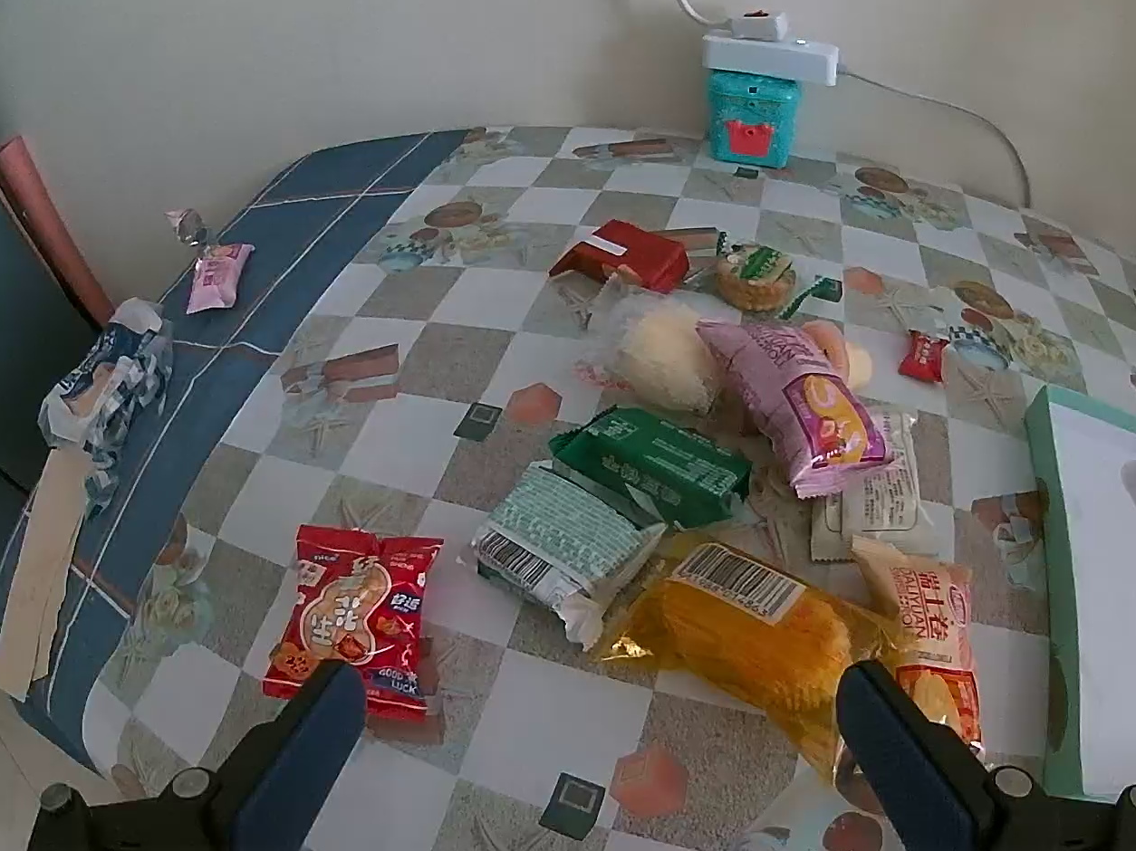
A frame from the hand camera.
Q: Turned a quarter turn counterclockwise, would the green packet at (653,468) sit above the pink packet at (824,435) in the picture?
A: no
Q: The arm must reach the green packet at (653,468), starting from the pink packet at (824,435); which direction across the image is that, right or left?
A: left
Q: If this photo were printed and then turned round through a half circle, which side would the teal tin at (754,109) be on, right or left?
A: left
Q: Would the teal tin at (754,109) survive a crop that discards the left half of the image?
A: yes
